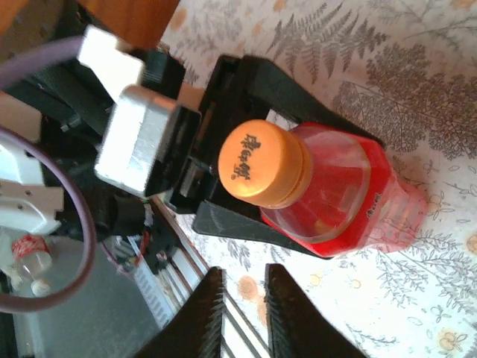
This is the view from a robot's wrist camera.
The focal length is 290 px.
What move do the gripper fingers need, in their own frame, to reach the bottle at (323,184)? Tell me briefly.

Roughly 0.031 m right, 0.020 m up and 0.030 m forward.

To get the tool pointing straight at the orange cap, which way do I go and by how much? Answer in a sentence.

The move is 0.006 m right and 0.035 m up.

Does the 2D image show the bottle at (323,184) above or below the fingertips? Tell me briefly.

In the 2D image, the bottle at (323,184) is above the fingertips.

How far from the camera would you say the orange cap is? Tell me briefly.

Estimated at 0.095 m.

